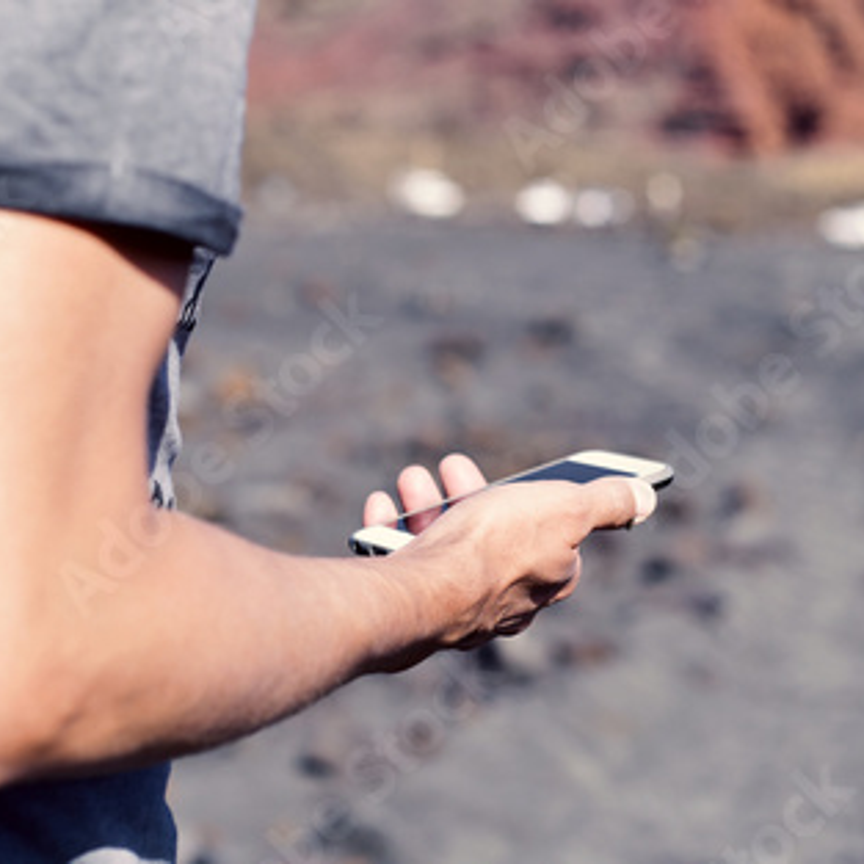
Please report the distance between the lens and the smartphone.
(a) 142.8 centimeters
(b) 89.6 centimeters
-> b
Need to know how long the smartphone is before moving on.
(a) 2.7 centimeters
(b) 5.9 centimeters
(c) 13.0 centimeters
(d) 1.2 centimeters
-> c
